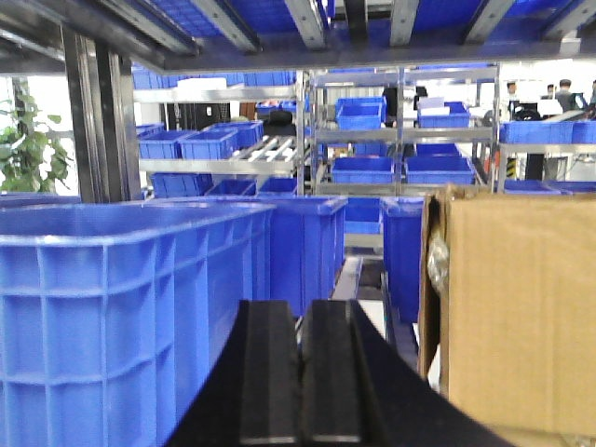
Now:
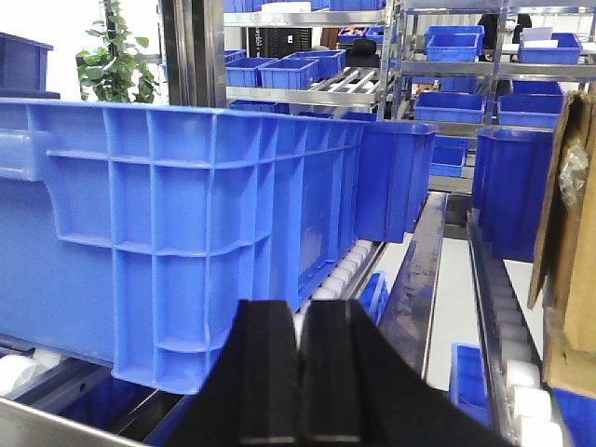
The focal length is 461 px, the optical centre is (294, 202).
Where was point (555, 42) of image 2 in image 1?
[447, 109]
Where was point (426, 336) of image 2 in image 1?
hidden
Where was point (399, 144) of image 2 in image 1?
[306, 225]
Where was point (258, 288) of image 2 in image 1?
[162, 400]
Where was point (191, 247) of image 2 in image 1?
[86, 372]
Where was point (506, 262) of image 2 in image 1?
[414, 325]
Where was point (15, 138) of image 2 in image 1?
out of view
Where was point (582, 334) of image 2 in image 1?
[464, 406]
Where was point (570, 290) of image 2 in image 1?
[449, 366]
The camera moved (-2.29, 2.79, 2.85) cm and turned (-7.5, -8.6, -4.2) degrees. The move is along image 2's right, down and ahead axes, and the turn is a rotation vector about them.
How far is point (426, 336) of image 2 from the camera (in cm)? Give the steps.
Same point in image 1: hidden, so can't triangulate
Depth ≈ 32.9 cm
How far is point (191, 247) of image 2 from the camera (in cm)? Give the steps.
Same point in image 1: (86, 372)
Lens distortion: small
Corrected for the turn = (86, 372) rotated by (7.5, 8.6, 4.2) degrees = (162, 287)
Parallax in y = 287 − 247 = 40 px
Pixels from centre = 287 − 202 = 85 px
Depth = (focal length × move down − pixels from centre × move ahead) ÷ parallax = (461 × 2.79 − 85 × 2.85) ÷ 40 = (1286.19 − 242.25) ÷ 40 = 1043.94 ÷ 40 = 26.1 cm
